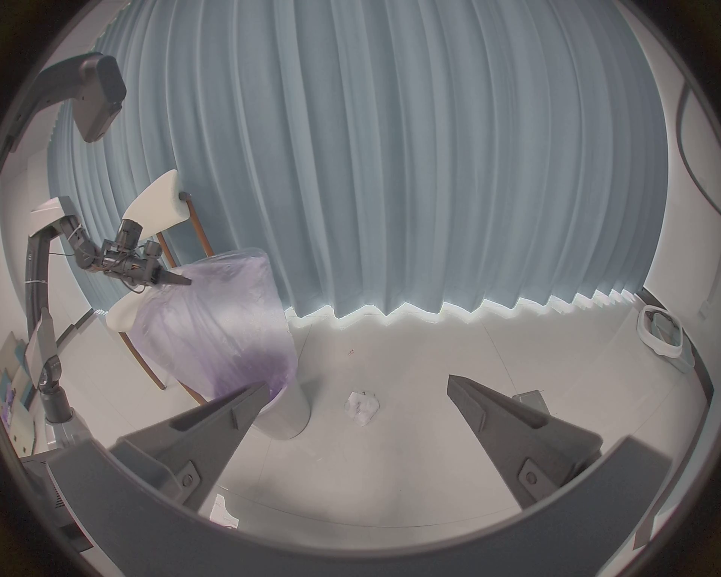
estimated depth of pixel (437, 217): 62 cm
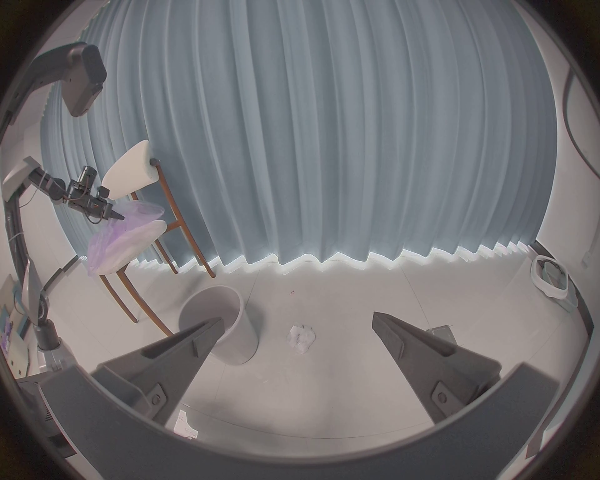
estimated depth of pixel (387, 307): 61 cm
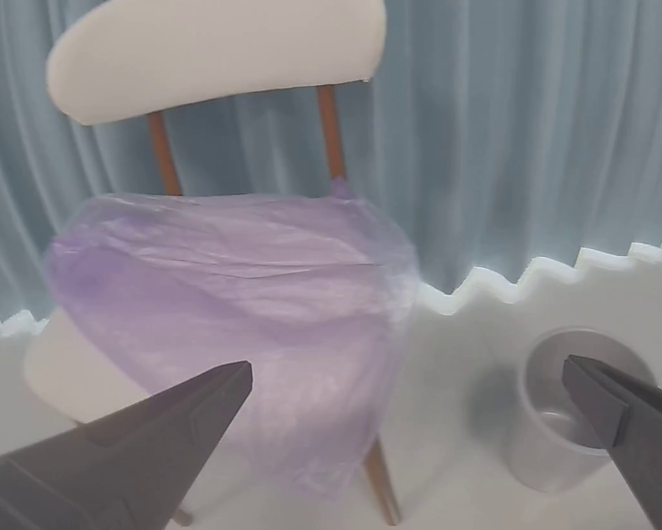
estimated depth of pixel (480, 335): 79 cm
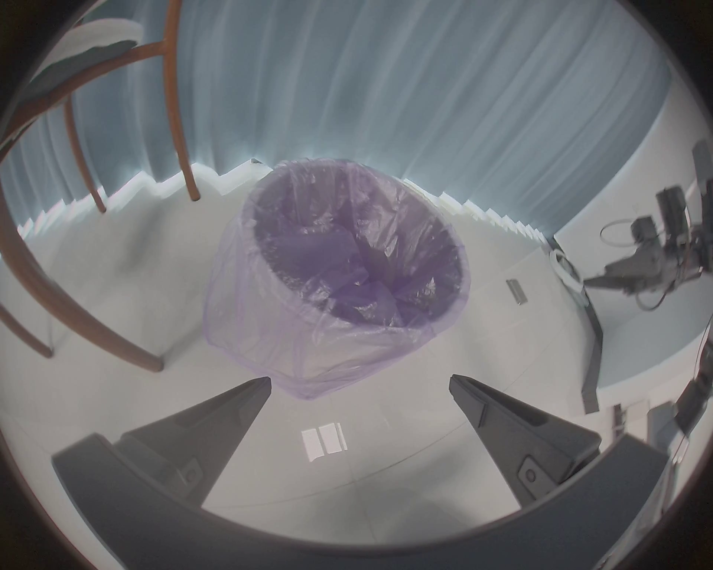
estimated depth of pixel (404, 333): 13 cm
